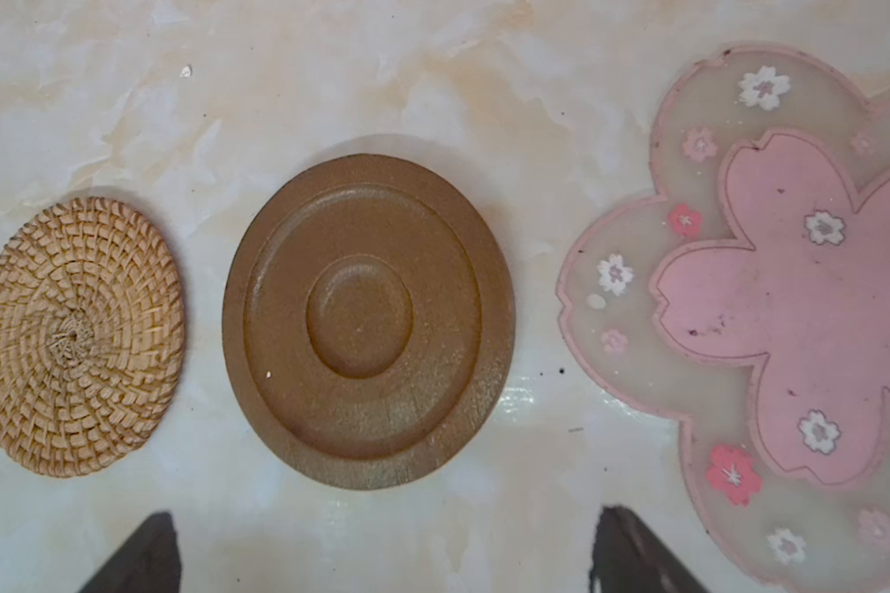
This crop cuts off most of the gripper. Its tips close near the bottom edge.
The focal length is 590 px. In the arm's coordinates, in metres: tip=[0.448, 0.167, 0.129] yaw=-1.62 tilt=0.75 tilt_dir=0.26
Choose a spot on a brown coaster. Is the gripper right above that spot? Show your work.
Brown coaster: at (369, 289)
Going straight down, the gripper lands at: (475, 460)
Error right in the image ≈ -0.035 m
Error up in the image ≈ 0.054 m
Image right, in the arm's axes = (cos(yaw), sin(yaw)) = (cos(-1.62), sin(-1.62)) = (-0.049, -0.999)
Image up, in the arm's axes = (-sin(yaw), cos(yaw)) = (0.999, -0.049)
Move = error right * image right + error up * image up = -0.035 * (-0.049, -0.999) + 0.054 * (0.999, -0.049) = (0.056, 0.032) m
Goal = tip + move = (0.448, 0.167) + (0.056, 0.032) = (0.504, 0.199) m
Length of the move = sqrt(0.056^2 + 0.032^2) = 0.064 m
Lined up (within 0.02 m)? 0.064 >= 0.02, so no
